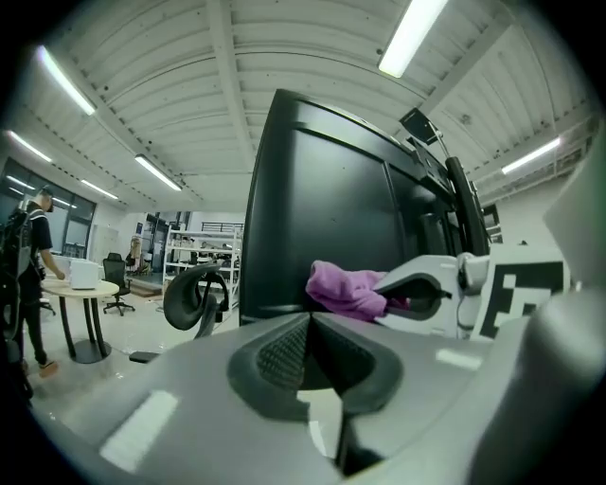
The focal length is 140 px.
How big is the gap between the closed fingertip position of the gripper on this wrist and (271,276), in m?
0.087

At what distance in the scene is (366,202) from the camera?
0.845 feet

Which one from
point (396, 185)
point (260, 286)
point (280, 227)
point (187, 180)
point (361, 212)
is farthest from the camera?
point (187, 180)

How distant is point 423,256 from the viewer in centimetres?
13.8

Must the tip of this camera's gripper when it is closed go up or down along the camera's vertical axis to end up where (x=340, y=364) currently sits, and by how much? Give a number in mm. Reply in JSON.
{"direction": "down", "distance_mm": 18}

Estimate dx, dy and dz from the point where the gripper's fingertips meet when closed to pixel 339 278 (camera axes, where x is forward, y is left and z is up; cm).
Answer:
(4.4, -3.0, 1.2)

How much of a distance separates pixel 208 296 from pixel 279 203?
0.396 meters

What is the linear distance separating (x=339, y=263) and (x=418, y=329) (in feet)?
0.432

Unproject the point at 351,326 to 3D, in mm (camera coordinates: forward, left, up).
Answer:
(74, -27, -50)

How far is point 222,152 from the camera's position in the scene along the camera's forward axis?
191.1 centimetres

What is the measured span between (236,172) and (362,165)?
280.6 centimetres

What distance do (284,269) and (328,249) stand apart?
0.231ft

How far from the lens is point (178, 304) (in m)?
0.250

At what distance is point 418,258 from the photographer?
14.3 centimetres

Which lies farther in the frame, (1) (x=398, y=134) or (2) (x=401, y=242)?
(1) (x=398, y=134)

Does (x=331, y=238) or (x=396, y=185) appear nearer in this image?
(x=331, y=238)

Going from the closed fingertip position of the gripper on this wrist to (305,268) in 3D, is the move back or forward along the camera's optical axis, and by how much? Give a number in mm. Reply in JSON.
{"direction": "forward", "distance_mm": 84}

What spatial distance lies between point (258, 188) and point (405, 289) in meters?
0.243

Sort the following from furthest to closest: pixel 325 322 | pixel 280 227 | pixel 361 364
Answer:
pixel 280 227, pixel 325 322, pixel 361 364

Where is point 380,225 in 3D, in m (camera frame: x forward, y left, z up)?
(0.257, -0.144, 0.029)

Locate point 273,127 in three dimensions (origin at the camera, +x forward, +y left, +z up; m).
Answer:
(0.239, 0.064, 0.228)

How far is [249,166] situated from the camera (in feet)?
6.847

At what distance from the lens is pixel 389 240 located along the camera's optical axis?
0.259m

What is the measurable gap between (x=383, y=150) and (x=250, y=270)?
17.17 inches

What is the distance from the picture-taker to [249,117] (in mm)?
1371

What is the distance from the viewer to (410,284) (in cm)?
14.2
